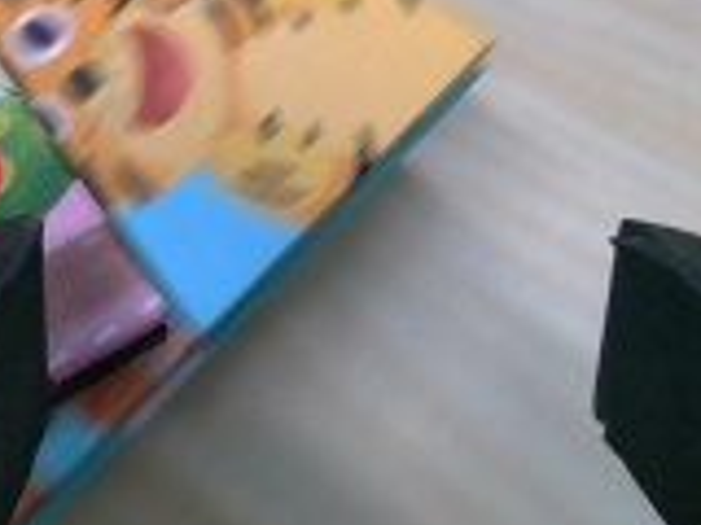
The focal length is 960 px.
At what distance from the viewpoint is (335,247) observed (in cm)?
15.8

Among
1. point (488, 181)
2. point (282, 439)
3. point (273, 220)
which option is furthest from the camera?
point (488, 181)

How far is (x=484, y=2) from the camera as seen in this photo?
18.2cm

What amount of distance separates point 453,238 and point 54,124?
6.9cm

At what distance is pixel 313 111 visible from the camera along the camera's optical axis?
0.130 m

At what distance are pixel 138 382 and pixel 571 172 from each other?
89 millimetres

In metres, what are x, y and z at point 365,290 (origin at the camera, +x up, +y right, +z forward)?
(-0.004, 0.002, 0.155)

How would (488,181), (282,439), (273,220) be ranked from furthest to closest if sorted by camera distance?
1. (488,181)
2. (282,439)
3. (273,220)

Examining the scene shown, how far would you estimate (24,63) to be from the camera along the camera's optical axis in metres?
0.127

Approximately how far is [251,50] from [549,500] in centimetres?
7.8

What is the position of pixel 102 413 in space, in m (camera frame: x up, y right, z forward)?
(-0.017, -0.028, 0.106)

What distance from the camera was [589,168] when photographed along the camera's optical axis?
169 mm

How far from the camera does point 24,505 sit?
9.2cm

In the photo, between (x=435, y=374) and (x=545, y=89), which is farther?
(x=545, y=89)

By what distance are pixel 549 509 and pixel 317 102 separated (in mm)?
68

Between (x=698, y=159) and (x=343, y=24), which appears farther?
(x=698, y=159)

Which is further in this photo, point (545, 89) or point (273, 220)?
point (545, 89)

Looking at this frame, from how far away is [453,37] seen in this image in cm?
13.9

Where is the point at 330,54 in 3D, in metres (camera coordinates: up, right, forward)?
(0.030, -0.003, 0.135)

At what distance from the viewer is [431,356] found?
0.152 meters

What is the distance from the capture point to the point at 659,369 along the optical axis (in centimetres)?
8.9

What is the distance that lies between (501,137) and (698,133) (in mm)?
35
